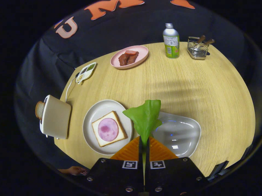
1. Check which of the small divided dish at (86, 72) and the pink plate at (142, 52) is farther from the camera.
It's the small divided dish.
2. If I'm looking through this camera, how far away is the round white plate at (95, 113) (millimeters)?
It's about 309 millimeters away.
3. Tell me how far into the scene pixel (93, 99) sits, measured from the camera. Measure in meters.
It's roughly 0.369 meters from the lens.
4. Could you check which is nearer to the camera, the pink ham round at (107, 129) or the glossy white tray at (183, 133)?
the glossy white tray
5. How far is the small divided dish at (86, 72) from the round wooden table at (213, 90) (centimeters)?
The distance is about 65.1 centimeters.
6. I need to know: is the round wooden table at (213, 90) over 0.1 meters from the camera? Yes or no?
Yes.
